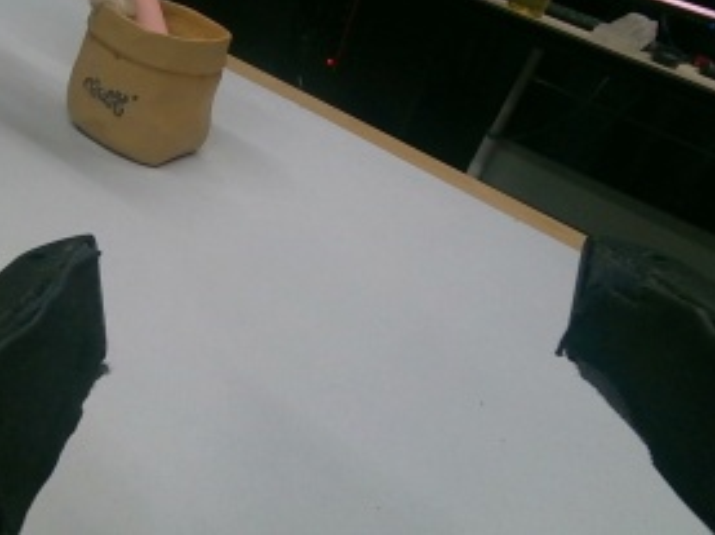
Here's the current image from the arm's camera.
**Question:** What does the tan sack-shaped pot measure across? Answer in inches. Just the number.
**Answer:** 3.0

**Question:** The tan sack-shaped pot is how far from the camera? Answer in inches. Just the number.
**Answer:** 11.6

